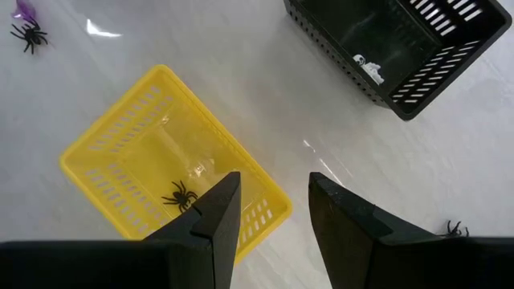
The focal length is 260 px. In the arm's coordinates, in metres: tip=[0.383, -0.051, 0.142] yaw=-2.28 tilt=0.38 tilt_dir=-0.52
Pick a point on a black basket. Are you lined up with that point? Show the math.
Black basket: at (393, 49)
Spot straight below the gripper: (277, 164)
Gap right in the picture ≈ 0.110 m
Gap up in the picture ≈ 0.110 m
Picture right, in the arm's axes = (cos(yaw), sin(yaw)) = (cos(-2.28), sin(-2.28)) = (-0.651, -0.759)
Picture up, in the arm's axes = (-sin(yaw), cos(yaw)) = (0.759, -0.651)
Move = gap right × picture right + gap up × picture up = 0.110 × (-0.651, -0.759) + 0.110 × (0.759, -0.651) = (0.012, -0.155) m
Target = tip + move = (0.383, -0.051) + (0.012, -0.155) = (0.395, -0.206) m
Length of the move = √(0.012² + (-0.155)²) = 0.155 m
Lined up (within 0.02 m)? 0.155 ≥ 0.02, so no
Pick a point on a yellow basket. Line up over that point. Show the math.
Yellow basket: at (161, 160)
Spot straight below the gripper: (277, 164)
Gap right in the picture ≈ -0.112 m
Gap up in the picture ≈ 0.003 m
Picture right, in the arm's axes = (cos(yaw), sin(yaw)) = (cos(-2.28), sin(-2.28)) = (-0.651, -0.759)
Picture up, in the arm's axes = (-sin(yaw), cos(yaw)) = (0.759, -0.651)
Move = gap right × picture right + gap up × picture up = -0.112 × (-0.651, -0.759) + 0.003 × (0.759, -0.651) = (0.075, 0.083) m
Target = tip + move = (0.383, -0.051) + (0.075, 0.083) = (0.458, 0.032) m
Length of the move = √(0.075² + 0.083²) = 0.112 m
Lined up before moving (within 0.02 m)? 0.112 ≥ 0.02, so no
